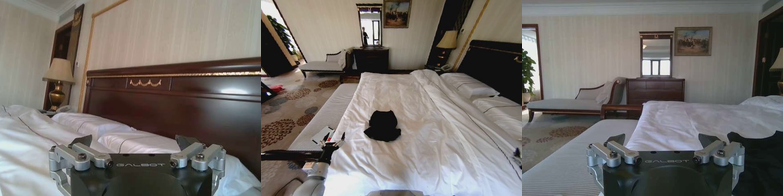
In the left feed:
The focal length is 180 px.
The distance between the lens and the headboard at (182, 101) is 120.0 cm.
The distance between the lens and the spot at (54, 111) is 232.4 cm.
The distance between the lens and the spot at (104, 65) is 200.9 cm.
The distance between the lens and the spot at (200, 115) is 109.9 cm.
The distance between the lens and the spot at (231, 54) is 104.3 cm.
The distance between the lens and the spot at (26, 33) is 316.5 cm.
